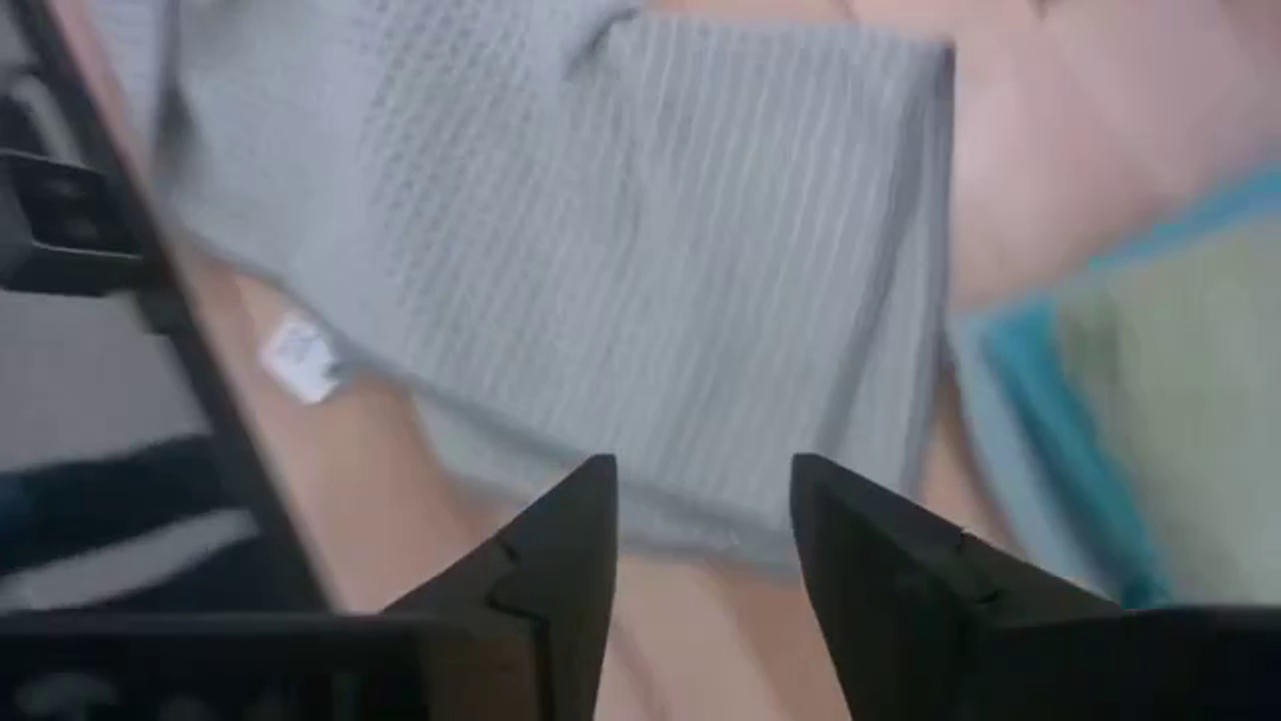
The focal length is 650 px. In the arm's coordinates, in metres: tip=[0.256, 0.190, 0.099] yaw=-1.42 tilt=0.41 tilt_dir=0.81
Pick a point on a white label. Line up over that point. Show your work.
White label: at (301, 359)
Where the gripper would land: (760, 408)
Gap right in the picture ≈ -0.179 m
Gap up in the picture ≈ 0.014 m
Picture right, in the arm's axes = (cos(yaw), sin(yaw)) = (cos(-1.42), sin(-1.42)) = (0.150, -0.989)
Picture up, in the arm's axes = (-sin(yaw), cos(yaw)) = (0.989, 0.150)
Move = gap right · picture right + gap up · picture up = -0.179 · (0.150, -0.989) + 0.014 · (0.989, 0.150) = (-0.013, 0.179) m
Target = tip + move = (0.256, 0.190) + (-0.013, 0.179) = (0.243, 0.369) m
Distance to move = √((-0.013)² + 0.179²) = 0.179 m
Lined up before the move (within 0.02 m)? 0.179 ≥ 0.02, so no
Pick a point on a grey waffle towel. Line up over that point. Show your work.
Grey waffle towel: at (589, 199)
Where the gripper would land: (760, 408)
Gap right in the picture ≈ -0.060 m
Gap up in the picture ≈ 0.072 m
Picture right, in the arm's axes = (cos(yaw), sin(yaw)) = (cos(-1.42), sin(-1.42)) = (0.150, -0.989)
Picture up, in the arm's axes = (-sin(yaw), cos(yaw)) = (0.989, 0.150)
Move = gap right · picture right + gap up · picture up = -0.060 · (0.150, -0.989) + 0.072 · (0.989, 0.150) = (0.062, 0.070) m
Target = tip + move = (0.256, 0.190) + (0.062, 0.070) = (0.318, 0.260) m
Distance to move = √(0.062² + 0.070²) = 0.094 m
Lined up before the move (within 0.02 m)? 0.094 ≥ 0.02, so no
